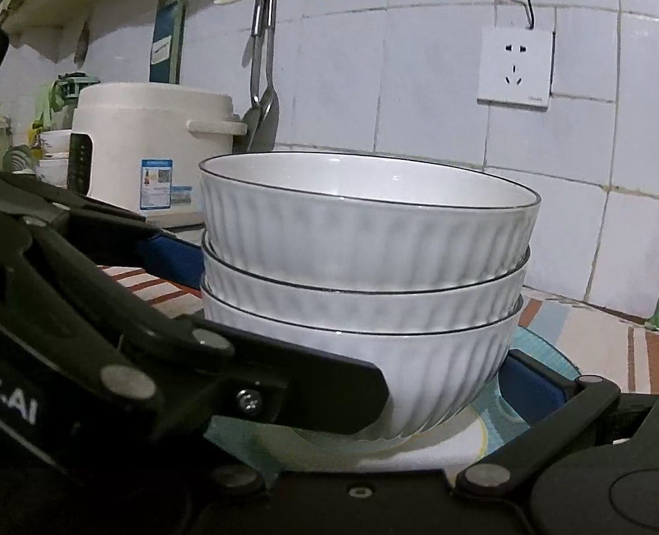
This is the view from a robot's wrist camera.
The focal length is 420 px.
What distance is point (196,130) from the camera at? About 21.9 inches
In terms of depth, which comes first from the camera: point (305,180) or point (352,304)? Point (352,304)
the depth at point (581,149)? About 15.7 inches
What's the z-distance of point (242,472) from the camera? About 2.3 inches
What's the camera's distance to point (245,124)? About 25.4 inches
